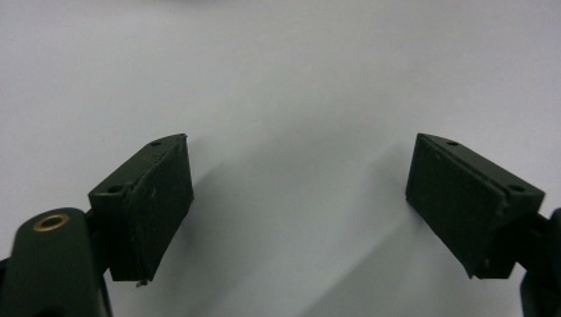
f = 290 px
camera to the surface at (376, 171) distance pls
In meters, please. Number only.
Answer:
0.103
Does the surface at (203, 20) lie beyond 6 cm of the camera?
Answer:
Yes
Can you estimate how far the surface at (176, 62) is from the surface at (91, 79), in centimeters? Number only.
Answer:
3.6
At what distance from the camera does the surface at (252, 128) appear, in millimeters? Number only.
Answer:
111
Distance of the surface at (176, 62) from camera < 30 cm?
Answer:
Yes
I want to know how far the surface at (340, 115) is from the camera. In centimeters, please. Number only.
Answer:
11.4
